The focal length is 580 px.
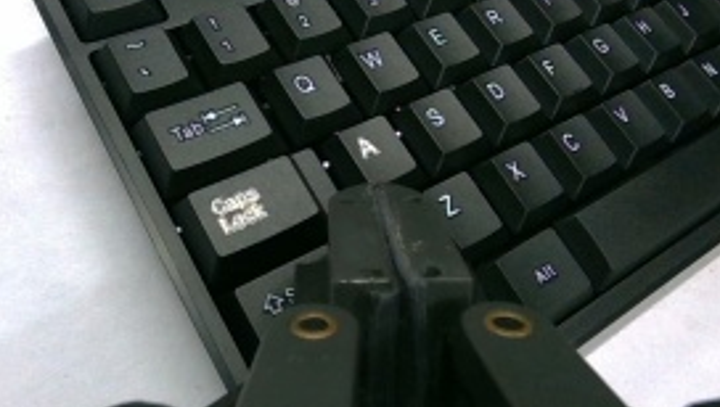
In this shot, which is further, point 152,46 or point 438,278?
point 152,46

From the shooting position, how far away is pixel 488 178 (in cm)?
12.8

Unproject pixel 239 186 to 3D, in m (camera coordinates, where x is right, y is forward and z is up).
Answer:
(-0.023, 0.109, 0.003)

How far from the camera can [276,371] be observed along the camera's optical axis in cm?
6.0

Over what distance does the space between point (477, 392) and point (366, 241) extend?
0.090ft

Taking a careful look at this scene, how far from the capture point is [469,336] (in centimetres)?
6.7

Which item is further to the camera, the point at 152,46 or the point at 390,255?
the point at 152,46

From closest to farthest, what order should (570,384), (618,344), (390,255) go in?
1. (570,384)
2. (390,255)
3. (618,344)

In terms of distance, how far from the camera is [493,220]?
0.121 m

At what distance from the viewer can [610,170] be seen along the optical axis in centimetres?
13.7

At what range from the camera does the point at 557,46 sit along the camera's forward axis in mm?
148

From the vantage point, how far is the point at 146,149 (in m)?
0.110

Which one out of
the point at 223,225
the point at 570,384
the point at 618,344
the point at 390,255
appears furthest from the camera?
the point at 618,344

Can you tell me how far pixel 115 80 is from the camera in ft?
0.374

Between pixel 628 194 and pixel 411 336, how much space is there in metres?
0.084

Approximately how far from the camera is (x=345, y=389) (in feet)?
0.189

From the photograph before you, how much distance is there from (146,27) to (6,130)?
0.039 m

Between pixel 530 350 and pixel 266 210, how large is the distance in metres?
0.059

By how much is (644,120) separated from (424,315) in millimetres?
100

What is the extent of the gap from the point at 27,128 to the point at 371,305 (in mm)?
95

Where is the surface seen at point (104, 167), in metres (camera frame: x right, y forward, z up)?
(-0.057, 0.125, 0.008)

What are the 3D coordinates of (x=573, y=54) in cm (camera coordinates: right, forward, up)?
(5.6, 15.4, 4.0)
